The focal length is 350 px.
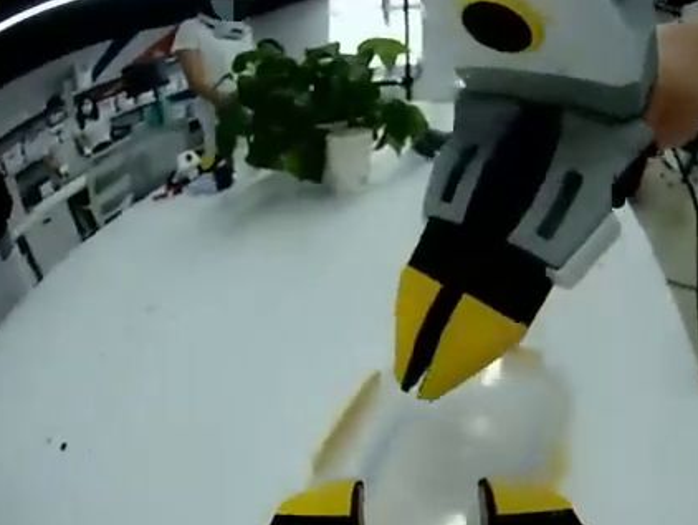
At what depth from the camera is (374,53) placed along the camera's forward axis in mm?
562

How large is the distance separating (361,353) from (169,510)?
214 mm

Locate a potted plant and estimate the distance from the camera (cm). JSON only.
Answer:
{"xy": [318, 105], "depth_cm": 51.0}

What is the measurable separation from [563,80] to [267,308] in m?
0.342

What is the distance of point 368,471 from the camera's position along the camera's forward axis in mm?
205

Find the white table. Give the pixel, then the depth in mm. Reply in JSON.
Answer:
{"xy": [166, 366], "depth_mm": 321}

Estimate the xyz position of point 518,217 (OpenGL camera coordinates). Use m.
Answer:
(0.061, 0.018, -0.118)

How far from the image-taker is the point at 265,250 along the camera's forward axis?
486 mm

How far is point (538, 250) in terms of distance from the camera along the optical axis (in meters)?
0.104

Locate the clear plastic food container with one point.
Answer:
(455, 466)

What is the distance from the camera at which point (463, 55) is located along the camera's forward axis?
0.113m

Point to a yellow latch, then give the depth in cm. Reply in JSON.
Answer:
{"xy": [348, 421], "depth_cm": 24.0}

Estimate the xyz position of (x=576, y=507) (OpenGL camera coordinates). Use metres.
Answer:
(0.139, -0.154, -0.146)

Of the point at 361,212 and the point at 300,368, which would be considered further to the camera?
the point at 361,212

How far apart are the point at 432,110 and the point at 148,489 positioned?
4.791ft

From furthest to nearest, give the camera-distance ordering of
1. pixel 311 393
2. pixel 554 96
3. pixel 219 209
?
pixel 219 209
pixel 311 393
pixel 554 96

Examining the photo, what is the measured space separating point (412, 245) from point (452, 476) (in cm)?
29.6

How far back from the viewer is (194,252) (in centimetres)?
52.6

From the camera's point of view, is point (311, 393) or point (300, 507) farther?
point (311, 393)

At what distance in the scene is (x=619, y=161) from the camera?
0.088m

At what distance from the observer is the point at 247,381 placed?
28.9 cm
